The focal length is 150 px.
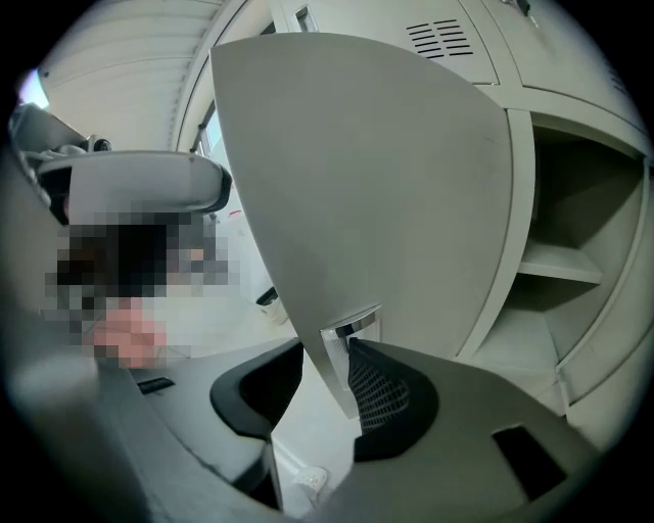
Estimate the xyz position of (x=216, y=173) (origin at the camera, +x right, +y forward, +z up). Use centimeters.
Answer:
(-4.9, 5.4, 3.9)

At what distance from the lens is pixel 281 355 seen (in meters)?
0.075

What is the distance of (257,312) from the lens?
51.56 inches

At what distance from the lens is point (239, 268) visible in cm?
121.2

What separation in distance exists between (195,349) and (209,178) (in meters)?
1.573

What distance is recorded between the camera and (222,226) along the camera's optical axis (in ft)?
3.501

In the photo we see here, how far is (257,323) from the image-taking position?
118.6 cm

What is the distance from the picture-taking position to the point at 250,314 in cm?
130.8

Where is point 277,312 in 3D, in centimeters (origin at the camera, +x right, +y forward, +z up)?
(-36.9, 108.6, -38.3)

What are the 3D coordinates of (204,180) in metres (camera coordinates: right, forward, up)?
(-0.051, 0.050, 0.034)

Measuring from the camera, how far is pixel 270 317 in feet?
3.524

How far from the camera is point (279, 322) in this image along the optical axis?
3.659ft

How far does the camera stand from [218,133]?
1.522 metres
